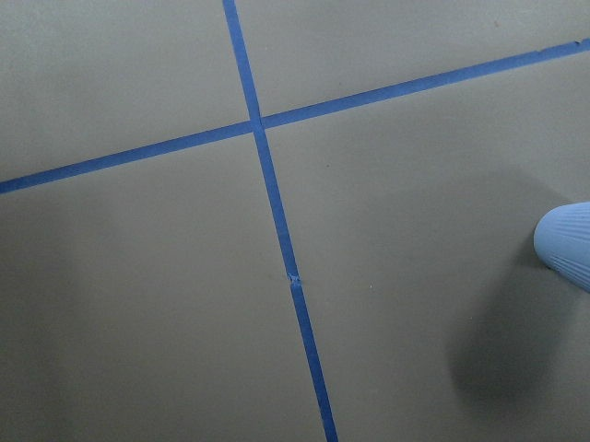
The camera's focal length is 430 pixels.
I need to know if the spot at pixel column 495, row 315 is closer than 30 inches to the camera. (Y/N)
Y

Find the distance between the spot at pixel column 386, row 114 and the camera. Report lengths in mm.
roughly 354 millimeters

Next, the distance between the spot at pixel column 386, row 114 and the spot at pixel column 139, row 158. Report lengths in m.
roughly 0.211 meters

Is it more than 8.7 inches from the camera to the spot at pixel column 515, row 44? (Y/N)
Y

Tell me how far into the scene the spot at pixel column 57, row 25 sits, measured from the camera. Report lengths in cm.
roughly 35.8 centimeters

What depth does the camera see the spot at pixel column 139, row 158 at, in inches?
roughly 14.3 inches

